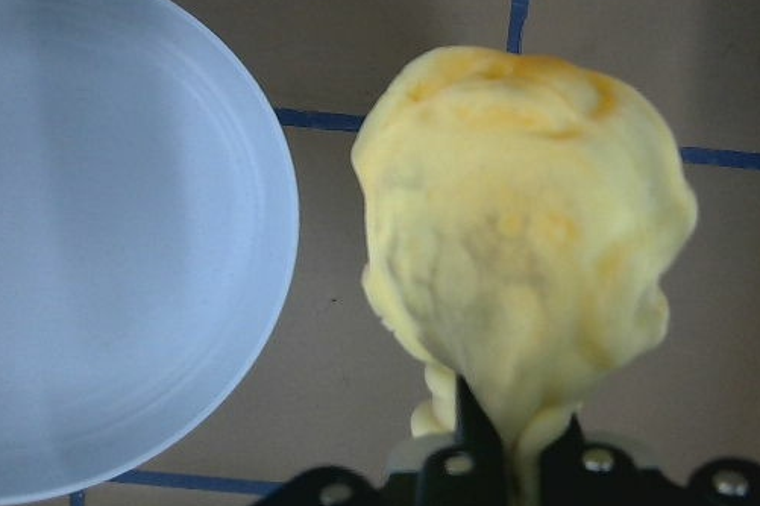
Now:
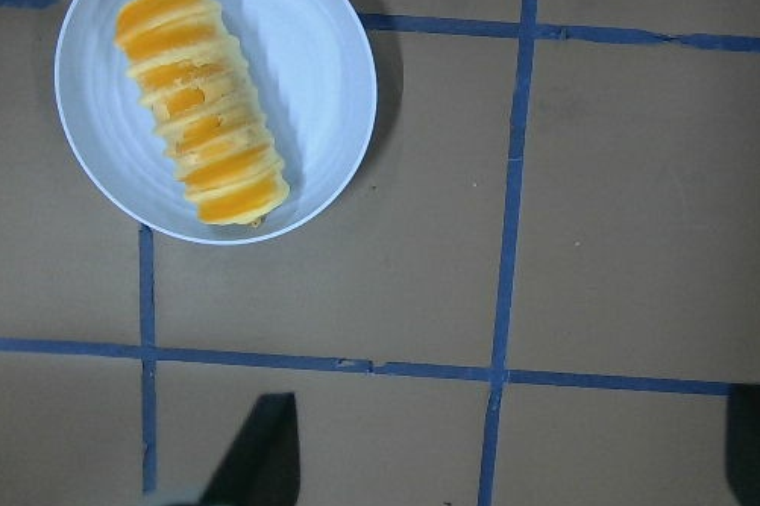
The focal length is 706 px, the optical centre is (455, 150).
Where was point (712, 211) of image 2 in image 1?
[700, 336]
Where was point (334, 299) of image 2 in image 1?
[285, 419]
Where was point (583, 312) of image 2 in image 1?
hidden
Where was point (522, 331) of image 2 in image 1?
hidden
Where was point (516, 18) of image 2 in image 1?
hidden
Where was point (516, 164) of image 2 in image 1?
hidden
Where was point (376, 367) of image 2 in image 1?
hidden
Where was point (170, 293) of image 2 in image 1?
hidden
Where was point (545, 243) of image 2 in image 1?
hidden
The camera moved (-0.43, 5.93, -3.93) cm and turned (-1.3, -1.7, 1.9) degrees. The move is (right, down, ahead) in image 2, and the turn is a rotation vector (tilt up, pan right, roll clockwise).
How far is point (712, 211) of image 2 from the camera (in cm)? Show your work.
Match in image 1: (700, 336)
Lens distortion: small
Without the rotation = (700, 336) rotated by (1.3, 1.7, -1.9) degrees = (728, 312)
Disparity in y = 312 - 211 = 101 px
Pixels from centre = 312 - 150 = 162 px
Depth = (focal length * move down - pixels from centre * move ahead) / disparity = (706 * 5.93 - 162 * (-3.93)) / 101 = (4186.58 - (-636.66)) / 101 = 4823.24 / 101 = 47.8 cm
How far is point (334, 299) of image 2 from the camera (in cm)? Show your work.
Match in image 1: (285, 419)
Lens distortion: small
Without the rotation = (285, 419) rotated by (1.3, 1.7, -1.9) degrees = (317, 404)
Disparity in y = 404 - 299 = 105 px
Pixels from centre = 404 - 150 = 254 px
Depth = (focal length * move down - pixels from centre * move ahead) / disparity = (706 * 5.93 - 254 * (-3.93)) / 105 = (4186.58 - (-998.22)) / 105 = 5184.8 / 105 = 49.4 cm
